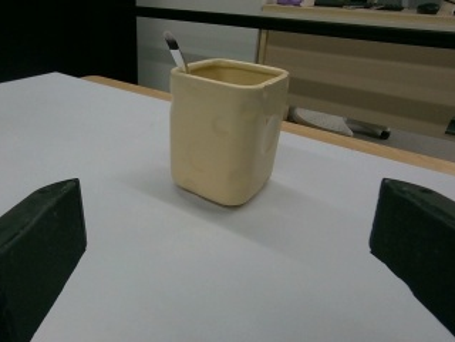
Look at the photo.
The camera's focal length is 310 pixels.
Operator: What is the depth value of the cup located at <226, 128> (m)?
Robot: Approximately 0.230 metres.
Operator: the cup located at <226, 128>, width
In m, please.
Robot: Around 0.094 metres, I'd say.
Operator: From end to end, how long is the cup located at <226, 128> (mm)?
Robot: I'd put the cup located at <226, 128> at 134 millimetres.
